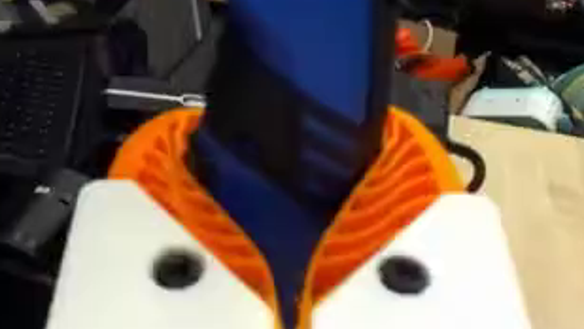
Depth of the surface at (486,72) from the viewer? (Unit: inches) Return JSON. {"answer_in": 48.3}
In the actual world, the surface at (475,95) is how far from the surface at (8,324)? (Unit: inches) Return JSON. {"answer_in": 32.8}
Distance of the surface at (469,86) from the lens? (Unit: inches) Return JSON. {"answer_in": 45.6}
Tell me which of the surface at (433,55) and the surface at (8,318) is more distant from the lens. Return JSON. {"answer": "surface at (433,55)"}
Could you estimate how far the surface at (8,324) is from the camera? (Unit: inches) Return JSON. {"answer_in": 15.1}
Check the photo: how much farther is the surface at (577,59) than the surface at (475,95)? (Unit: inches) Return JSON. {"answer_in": 54.9}
